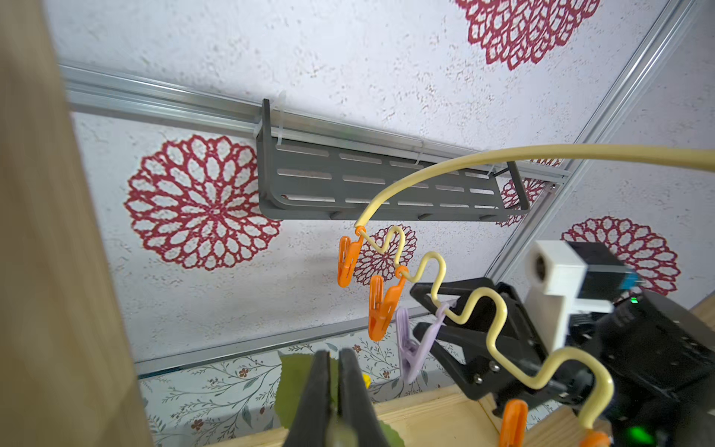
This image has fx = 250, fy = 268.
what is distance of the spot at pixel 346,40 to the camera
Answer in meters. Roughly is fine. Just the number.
0.30
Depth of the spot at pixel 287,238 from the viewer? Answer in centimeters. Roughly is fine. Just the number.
45
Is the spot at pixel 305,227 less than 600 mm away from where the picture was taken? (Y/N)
Y
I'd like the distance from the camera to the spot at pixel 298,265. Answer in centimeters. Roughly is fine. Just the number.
49
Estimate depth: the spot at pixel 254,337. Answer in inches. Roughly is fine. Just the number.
21
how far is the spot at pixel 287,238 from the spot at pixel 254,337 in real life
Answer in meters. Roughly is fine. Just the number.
0.24
